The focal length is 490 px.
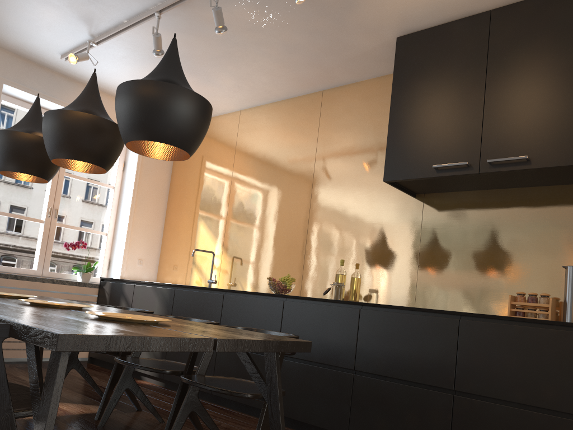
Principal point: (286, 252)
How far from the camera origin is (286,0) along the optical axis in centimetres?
324

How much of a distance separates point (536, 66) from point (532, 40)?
175mm

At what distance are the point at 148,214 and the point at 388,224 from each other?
2.94 meters

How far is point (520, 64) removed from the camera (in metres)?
2.91

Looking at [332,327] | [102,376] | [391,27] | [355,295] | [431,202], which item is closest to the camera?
[332,327]

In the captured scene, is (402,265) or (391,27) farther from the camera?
(402,265)

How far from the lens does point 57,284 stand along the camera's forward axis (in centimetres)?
483

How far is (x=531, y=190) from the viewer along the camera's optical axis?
3217mm

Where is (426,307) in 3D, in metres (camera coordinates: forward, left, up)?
(3.55, -1.01, -0.40)

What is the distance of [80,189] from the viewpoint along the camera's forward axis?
50.0m

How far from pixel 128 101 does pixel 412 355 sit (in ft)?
6.53

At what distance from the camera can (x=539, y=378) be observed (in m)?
2.39

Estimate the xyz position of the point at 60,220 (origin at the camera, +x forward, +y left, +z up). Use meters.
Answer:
(48.73, 22.24, 3.09)

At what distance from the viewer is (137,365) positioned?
2637 mm

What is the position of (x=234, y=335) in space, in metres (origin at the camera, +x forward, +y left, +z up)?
(1.91, 0.20, -0.32)

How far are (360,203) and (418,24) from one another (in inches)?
54.1

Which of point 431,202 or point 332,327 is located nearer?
point 332,327

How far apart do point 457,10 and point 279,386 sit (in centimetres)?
260

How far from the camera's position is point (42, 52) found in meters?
4.39

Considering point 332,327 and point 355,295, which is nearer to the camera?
point 332,327

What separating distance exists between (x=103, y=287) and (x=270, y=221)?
1894 mm

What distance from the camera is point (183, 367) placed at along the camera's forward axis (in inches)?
112

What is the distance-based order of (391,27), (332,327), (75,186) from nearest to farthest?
(332,327) < (391,27) < (75,186)
